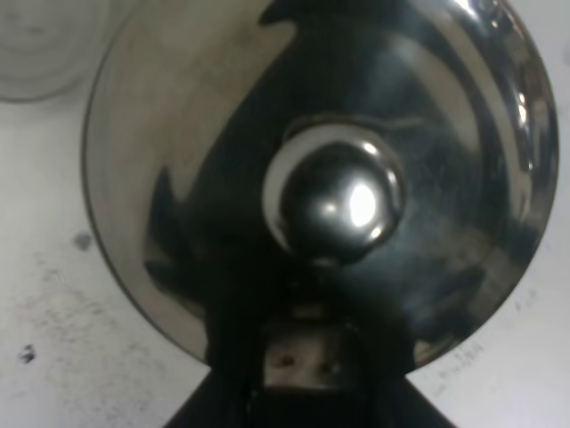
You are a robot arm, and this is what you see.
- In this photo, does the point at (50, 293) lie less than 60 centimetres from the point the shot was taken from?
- Yes.
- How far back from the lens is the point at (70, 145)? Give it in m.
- 0.246 metres.
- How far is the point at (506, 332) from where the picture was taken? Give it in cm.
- 22.3 centimetres.
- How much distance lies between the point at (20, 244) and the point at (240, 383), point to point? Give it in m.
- 0.197 metres.
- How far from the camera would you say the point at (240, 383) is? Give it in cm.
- 9.6 centimetres.
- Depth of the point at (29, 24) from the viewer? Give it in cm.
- 24.0 centimetres.
